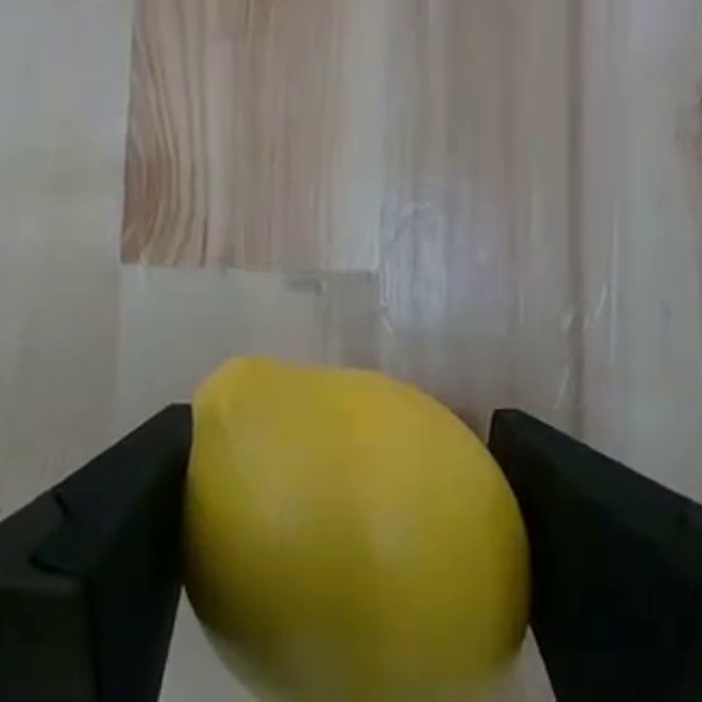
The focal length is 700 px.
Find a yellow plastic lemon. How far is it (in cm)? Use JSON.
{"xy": [356, 532], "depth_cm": 7.7}
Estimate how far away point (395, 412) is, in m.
0.088
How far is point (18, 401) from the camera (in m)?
0.115
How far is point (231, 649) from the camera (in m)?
0.082
